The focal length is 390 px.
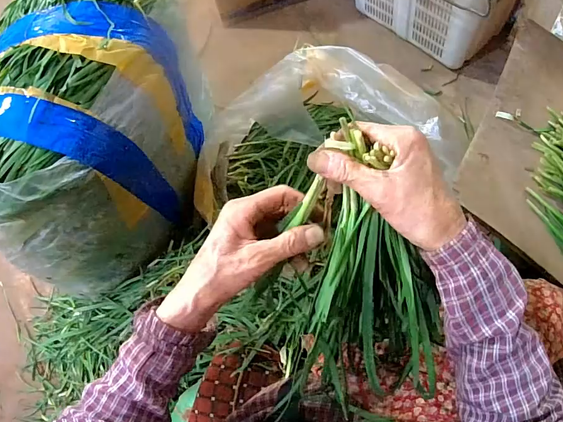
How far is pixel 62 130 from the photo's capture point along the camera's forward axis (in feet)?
1.341

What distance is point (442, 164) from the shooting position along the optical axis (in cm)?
58.5

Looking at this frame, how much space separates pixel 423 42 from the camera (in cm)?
97.7

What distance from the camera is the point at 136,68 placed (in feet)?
1.519

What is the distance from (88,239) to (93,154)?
0.512ft

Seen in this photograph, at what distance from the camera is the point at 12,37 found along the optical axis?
0.466 meters

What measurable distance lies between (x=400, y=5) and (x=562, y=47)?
516 mm

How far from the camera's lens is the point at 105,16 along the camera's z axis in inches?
17.16

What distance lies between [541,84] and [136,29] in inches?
24.82

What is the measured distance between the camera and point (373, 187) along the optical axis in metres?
0.263

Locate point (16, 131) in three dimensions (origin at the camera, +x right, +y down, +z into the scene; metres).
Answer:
(-0.328, -0.104, 0.396)

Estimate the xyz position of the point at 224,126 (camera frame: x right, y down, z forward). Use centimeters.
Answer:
(-10.8, -16.4, 73.2)

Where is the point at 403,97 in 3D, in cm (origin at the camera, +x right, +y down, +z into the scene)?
(20.4, -18.5, 59.9)

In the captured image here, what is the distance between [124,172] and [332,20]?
911mm

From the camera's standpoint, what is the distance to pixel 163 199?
641 mm

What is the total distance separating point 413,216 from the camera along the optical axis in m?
0.250
